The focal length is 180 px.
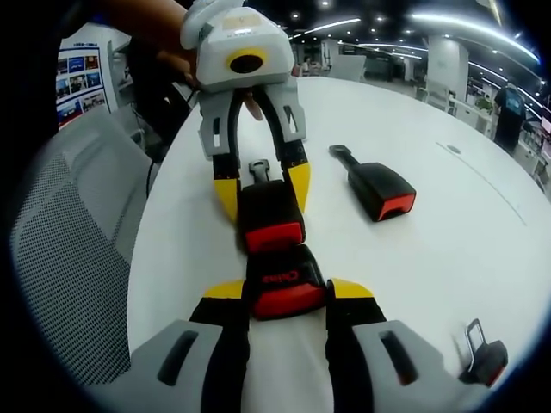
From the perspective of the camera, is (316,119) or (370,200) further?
(316,119)

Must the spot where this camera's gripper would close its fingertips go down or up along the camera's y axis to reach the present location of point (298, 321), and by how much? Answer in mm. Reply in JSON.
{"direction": "down", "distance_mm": 20}

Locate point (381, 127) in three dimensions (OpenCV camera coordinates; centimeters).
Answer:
(23.8, -18.2, 35.8)

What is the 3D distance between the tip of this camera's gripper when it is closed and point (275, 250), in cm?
2.9

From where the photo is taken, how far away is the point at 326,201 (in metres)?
0.193

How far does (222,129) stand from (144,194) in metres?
0.205

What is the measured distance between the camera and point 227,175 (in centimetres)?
15.8

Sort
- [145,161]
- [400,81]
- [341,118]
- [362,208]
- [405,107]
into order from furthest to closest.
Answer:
[400,81] → [405,107] → [341,118] → [145,161] → [362,208]

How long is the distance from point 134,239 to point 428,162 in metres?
0.473

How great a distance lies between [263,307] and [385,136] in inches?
14.92

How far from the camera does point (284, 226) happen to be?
13.7 cm

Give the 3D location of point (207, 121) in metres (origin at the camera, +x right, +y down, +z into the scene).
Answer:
(-0.065, -0.074, 0.141)

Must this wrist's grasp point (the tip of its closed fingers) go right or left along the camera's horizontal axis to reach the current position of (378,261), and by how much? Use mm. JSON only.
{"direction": "right", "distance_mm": 78}

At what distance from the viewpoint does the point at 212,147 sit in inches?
5.87

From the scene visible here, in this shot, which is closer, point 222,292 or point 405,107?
point 222,292

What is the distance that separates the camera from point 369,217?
0.558 feet

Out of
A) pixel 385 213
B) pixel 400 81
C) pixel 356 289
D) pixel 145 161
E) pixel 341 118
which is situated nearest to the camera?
pixel 356 289

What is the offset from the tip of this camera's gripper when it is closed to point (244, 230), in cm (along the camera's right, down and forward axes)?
(-3.2, -4.2, 1.3)

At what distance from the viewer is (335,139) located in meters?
0.310

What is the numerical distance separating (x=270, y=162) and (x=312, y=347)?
0.237 metres

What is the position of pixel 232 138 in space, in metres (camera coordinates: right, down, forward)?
(-0.044, -0.060, 0.154)

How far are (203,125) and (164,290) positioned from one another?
0.155 m

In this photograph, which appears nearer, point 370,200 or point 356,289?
point 356,289

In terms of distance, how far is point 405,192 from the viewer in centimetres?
15.1

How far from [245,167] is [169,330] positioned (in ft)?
0.786

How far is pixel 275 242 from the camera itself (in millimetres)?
138

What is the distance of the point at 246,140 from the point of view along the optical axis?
0.342m
